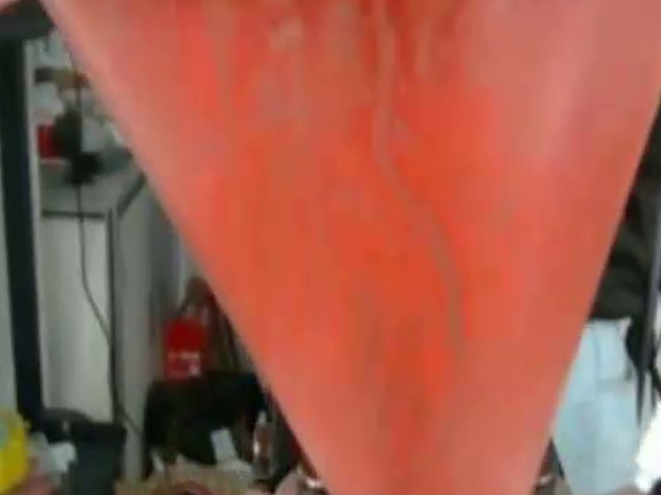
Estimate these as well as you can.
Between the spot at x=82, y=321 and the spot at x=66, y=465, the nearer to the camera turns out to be the spot at x=66, y=465.
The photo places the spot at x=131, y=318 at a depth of 2.02 meters.
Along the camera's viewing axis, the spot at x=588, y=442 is 0.93 meters out.
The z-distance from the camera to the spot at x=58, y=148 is 1.90 meters.
